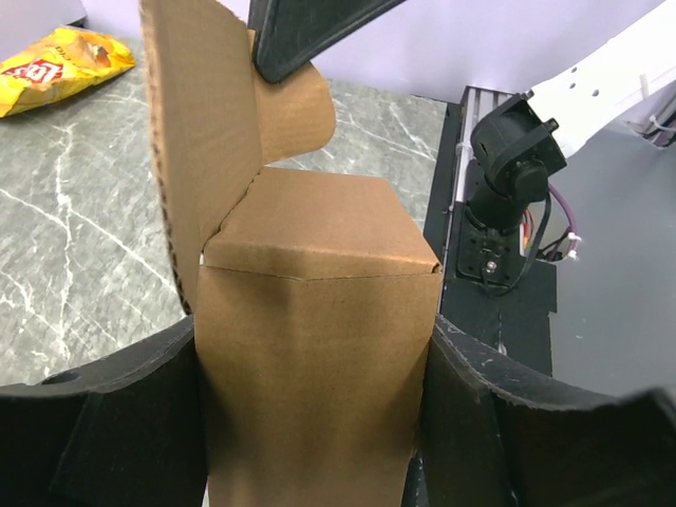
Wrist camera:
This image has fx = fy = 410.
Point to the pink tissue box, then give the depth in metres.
No pink tissue box visible.
